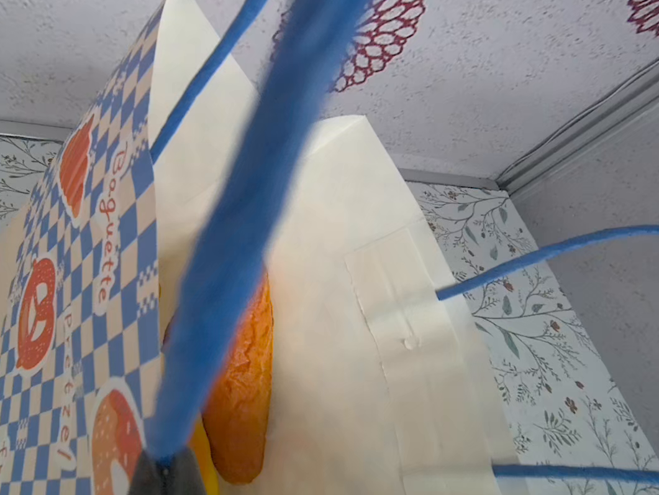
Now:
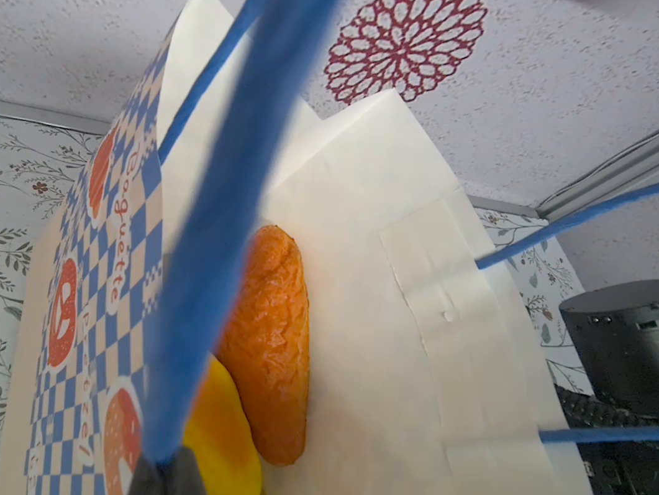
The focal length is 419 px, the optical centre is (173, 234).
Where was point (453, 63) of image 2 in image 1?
[399, 42]
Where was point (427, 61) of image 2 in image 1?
[372, 42]
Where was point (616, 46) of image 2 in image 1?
[557, 15]
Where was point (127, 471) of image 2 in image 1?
moved
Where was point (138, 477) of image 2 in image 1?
on the gripper
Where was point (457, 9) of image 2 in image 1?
out of view
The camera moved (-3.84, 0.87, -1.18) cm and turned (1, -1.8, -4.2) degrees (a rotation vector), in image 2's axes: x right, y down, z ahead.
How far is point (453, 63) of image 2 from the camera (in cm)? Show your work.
Match in image 1: (399, 42)
Lens distortion: small, but non-square pixels can throw off triangulation
Depth ≈ 50.6 cm
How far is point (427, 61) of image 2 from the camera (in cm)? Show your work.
Match in image 1: (372, 42)
Lens distortion: small, but non-square pixels can throw off triangulation
Depth ≈ 50.5 cm
